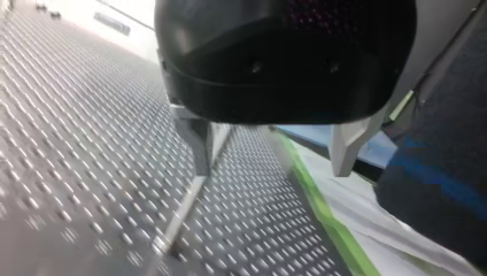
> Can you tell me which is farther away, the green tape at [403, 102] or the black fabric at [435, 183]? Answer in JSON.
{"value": "green tape"}
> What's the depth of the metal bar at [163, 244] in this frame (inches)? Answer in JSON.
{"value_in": 9.6}
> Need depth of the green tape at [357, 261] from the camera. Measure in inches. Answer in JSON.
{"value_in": 15.5}
